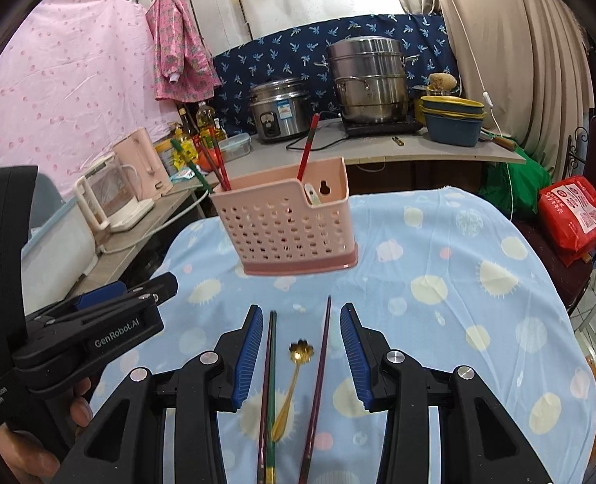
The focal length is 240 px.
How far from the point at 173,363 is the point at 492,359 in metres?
0.398

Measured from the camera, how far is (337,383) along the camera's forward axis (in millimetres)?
218

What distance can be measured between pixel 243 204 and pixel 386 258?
21.6 centimetres

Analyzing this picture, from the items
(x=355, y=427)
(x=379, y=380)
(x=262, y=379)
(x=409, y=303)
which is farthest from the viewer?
(x=409, y=303)

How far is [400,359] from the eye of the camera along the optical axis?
0.072m

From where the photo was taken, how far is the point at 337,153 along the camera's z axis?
2.246ft

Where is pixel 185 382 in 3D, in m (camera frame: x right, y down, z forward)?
(-0.036, 0.044, 0.062)

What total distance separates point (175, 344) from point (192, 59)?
47.48 inches

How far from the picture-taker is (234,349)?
84mm

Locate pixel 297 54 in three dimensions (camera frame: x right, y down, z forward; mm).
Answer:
(-6, -885, 893)

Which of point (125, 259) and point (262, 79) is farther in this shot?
point (262, 79)

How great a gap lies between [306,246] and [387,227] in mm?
150

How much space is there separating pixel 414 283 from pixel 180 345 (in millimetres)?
338

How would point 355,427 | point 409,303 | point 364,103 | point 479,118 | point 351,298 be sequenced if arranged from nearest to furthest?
point 355,427 < point 409,303 < point 351,298 < point 479,118 < point 364,103

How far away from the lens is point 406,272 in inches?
12.11

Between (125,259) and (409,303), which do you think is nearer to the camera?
(409,303)

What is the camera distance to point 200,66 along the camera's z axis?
0.879m

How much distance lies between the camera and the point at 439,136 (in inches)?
24.52

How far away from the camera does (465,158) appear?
0.544 meters

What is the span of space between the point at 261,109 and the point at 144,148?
47.8 centimetres

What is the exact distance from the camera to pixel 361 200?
455mm

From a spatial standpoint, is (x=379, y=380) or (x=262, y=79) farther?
(x=262, y=79)

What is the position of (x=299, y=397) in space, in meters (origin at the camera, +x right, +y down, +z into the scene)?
(0.001, 0.160, 0.214)
